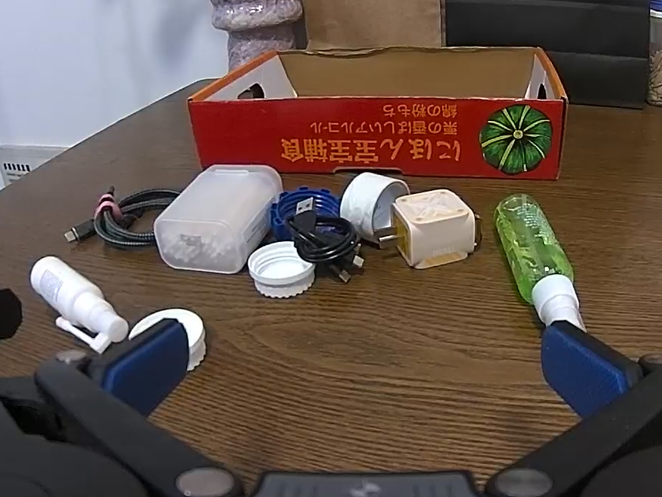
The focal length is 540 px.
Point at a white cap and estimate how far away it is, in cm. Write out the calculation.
Location: (278, 273)
Edges: (254, 283), (303, 260)
Size in pixels = sqrt((303 - 254)**2 + (283 - 260)**2) = 54 px
Real size ~ 3.1 cm
Depth = focal length * real size / size in pixels = 540 * 3.1 / 54 = 31.0 cm
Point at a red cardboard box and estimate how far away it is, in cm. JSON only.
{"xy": [420, 112], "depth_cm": 42.3}
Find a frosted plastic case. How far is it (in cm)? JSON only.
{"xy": [218, 221], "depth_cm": 32.6}
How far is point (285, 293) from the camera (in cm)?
30.8
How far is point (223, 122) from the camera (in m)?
0.462
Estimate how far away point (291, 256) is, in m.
0.319
